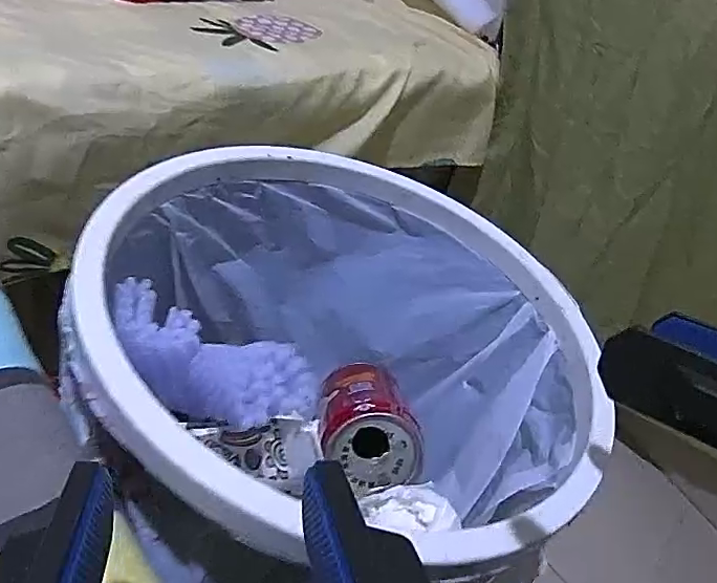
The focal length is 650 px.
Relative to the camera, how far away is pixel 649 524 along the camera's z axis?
0.987 metres

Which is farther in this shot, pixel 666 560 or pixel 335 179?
pixel 666 560

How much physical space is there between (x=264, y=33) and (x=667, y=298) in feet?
2.426

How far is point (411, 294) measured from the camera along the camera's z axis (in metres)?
0.370

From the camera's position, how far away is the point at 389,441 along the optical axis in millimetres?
298

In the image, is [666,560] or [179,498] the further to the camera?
[666,560]

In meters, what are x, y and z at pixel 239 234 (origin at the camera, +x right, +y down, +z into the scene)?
(-0.065, -0.032, 0.352)

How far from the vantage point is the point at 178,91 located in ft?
1.942

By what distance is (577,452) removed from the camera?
24.4 centimetres

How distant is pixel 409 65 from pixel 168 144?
1.268 feet

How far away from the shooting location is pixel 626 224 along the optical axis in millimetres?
971

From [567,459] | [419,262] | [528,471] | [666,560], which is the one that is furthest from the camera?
[666,560]

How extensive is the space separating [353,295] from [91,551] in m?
0.295

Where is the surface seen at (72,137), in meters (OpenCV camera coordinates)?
(-0.249, -0.140, 0.524)

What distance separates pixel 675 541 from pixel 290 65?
971 millimetres

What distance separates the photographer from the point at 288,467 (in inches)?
10.32

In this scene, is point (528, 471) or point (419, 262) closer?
point (528, 471)

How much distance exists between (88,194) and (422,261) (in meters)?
0.354

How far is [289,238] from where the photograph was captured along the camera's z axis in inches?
14.49

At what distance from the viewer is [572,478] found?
22.4cm

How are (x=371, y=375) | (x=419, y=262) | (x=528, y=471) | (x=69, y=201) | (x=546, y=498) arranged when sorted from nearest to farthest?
(x=546, y=498) < (x=528, y=471) < (x=371, y=375) < (x=419, y=262) < (x=69, y=201)

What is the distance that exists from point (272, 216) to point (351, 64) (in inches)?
19.08

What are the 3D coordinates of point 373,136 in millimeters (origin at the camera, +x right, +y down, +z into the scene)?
(24, -201, 836)
